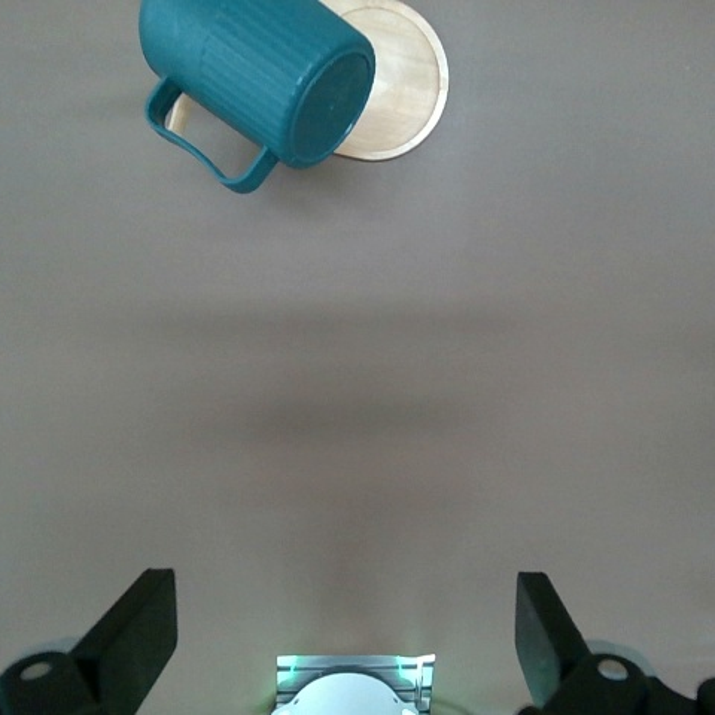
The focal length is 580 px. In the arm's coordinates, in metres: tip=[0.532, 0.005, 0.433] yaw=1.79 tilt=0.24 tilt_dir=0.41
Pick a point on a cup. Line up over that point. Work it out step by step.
Cup: pixel (253, 73)
Spot straight below the gripper: (353, 288)
Error right in the picture ≈ -0.042 m
Error up in the picture ≈ 0.158 m
Picture right, in the arm's axes = (cos(yaw), sin(yaw)) = (cos(1.79), sin(1.79)) = (-0.217, 0.976)
Picture up, in the arm's axes = (-sin(yaw), cos(yaw)) = (-0.976, -0.217)
Move = error right × picture right + error up × picture up = -0.042 × (-0.217, 0.976) + 0.158 × (-0.976, -0.217) = (-0.145, -0.075) m
Goal = tip + move = (0.532, 0.005) + (-0.145, -0.075) = (0.387, -0.070) m
Length of the move = √((-0.145)² + (-0.075)²) = 0.163 m
Lined up already (within 0.02 m)? 0.163 ≥ 0.02, so no
